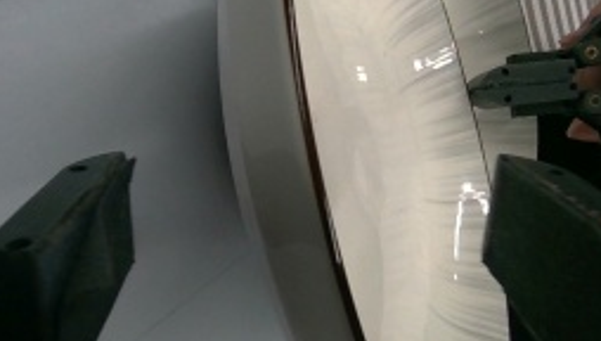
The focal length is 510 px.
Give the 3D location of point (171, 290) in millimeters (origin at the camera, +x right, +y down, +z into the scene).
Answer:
(-41, 38, 159)

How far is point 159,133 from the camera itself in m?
0.158

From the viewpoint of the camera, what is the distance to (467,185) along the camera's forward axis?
0.737 feet

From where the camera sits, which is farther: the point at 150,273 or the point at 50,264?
the point at 150,273

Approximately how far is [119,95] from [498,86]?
15.3 cm

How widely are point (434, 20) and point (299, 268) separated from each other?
0.178m

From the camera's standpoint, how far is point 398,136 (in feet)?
0.694

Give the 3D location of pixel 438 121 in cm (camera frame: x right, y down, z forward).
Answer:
(5.8, -2.1, 22.3)

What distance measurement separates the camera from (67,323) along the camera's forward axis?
0.069 m

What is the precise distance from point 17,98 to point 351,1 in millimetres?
122

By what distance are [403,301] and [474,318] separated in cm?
3.0

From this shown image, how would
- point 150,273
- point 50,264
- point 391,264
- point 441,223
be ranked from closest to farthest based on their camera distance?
point 50,264, point 150,273, point 391,264, point 441,223

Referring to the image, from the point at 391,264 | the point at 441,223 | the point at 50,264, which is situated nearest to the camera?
the point at 50,264

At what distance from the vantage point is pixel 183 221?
163 mm

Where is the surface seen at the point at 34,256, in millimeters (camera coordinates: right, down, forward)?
(-32, 11, 60)

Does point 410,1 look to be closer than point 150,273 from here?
No

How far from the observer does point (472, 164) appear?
228mm

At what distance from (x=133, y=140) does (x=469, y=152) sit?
0.145 m

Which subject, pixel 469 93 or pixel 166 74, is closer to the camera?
pixel 166 74

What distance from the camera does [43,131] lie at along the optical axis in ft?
0.435

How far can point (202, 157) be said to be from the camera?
0.169m

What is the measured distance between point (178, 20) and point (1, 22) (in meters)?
0.055

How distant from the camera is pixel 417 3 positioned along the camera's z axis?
0.712ft
